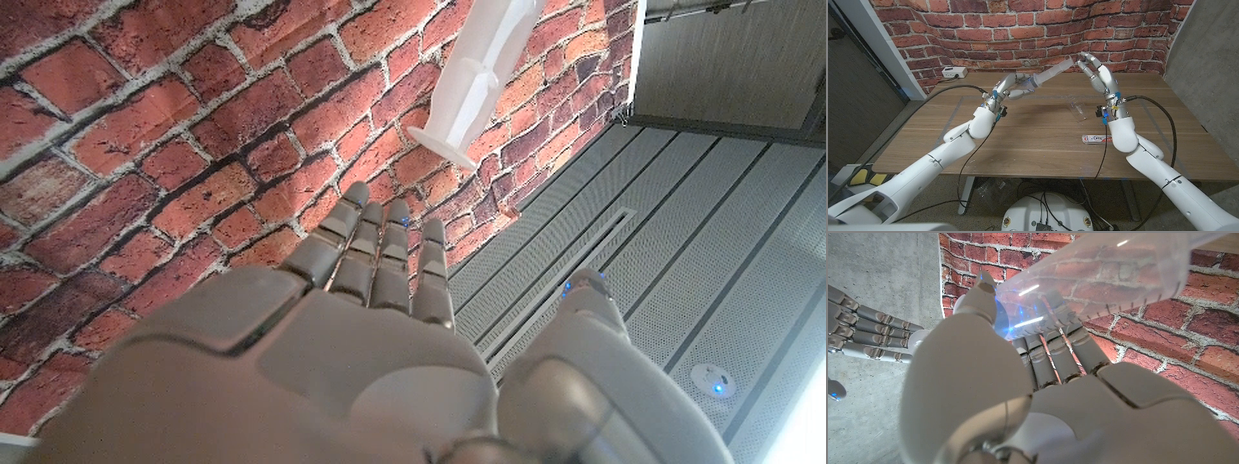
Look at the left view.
Input: Need depth of the spot at pixel column 212, row 214 from the camera. (in centimeters)
Output: The estimated depth of the spot at pixel column 212, row 214 from the camera is 54.8 cm.
Input: Need depth of the spot at pixel column 684, row 366 from the camera. (in centimeters)
Output: The estimated depth of the spot at pixel column 684, row 366 from the camera is 110.2 cm.
Input: Need depth of the spot at pixel column 750, row 142 from the camera. (in centimeters)
Output: The estimated depth of the spot at pixel column 750, row 142 from the camera is 162.6 cm.
Input: Need depth of the spot at pixel column 237, row 117 from the camera. (in centimeters)
Output: The estimated depth of the spot at pixel column 237, row 117 from the camera is 47.5 cm.
Input: Need depth of the spot at pixel column 696, row 38 from the camera. (in centimeters)
Output: The estimated depth of the spot at pixel column 696, row 38 from the camera is 161.2 cm.
Input: Need depth of the spot at pixel column 684, row 291 from the camera. (in centimeters)
Output: The estimated depth of the spot at pixel column 684, row 291 from the camera is 127.3 cm.
Input: What distance is there between the spot at pixel column 237, row 117 and the spot at pixel column 684, row 291 in centimeters?
Output: Measured point to point, the spot at pixel column 237, row 117 and the spot at pixel column 684, row 291 are 172.9 cm apart.
